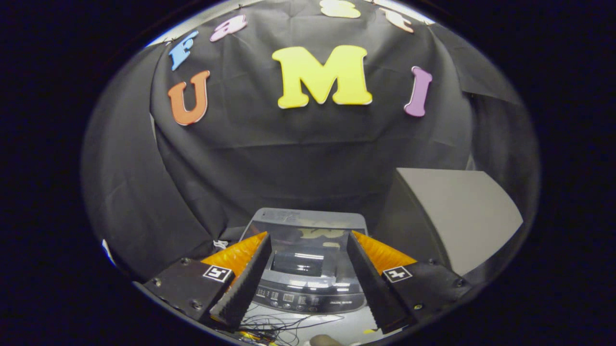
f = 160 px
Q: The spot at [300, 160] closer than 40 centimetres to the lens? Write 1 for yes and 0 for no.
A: 0
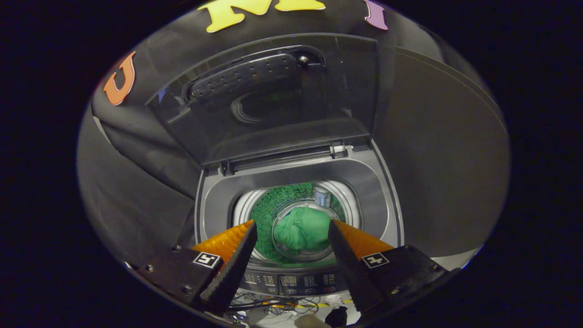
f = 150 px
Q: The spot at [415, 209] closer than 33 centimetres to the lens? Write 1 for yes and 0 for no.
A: 1
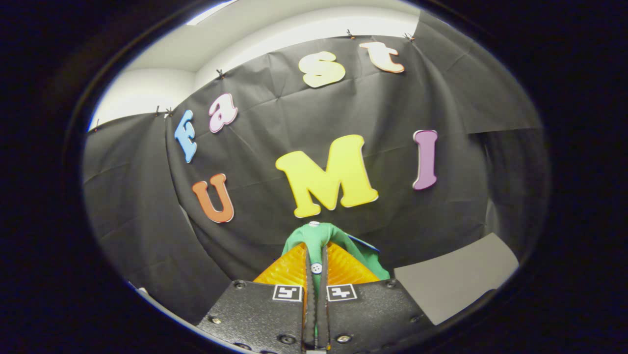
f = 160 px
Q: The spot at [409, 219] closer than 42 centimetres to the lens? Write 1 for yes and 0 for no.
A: 0
